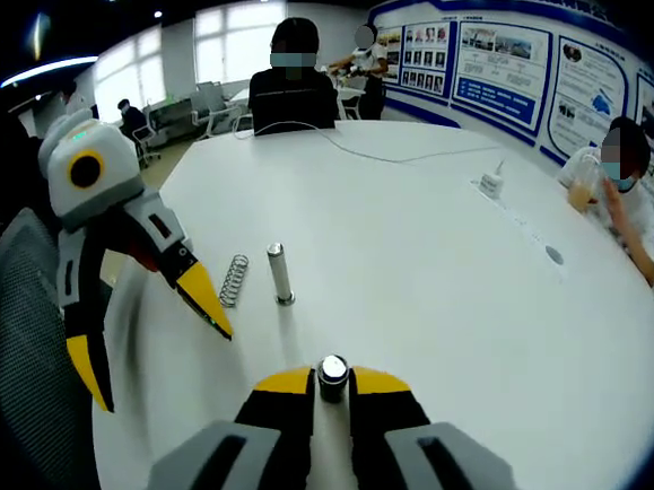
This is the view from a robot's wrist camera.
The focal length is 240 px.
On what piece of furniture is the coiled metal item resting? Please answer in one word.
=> Table
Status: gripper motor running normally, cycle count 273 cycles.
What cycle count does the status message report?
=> 273 cycles
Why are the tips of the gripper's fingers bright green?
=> The tips of the gripper's fingers are yellow, not bright green.
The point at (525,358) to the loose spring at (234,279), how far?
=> About 0.282 m.
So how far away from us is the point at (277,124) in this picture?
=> About 0.581 m.
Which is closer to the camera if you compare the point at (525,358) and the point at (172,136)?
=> The point at (525,358).
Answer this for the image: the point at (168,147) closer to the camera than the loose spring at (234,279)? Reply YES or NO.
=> NO.
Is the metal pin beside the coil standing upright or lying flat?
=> The metal pin beside the coil is standing upright.
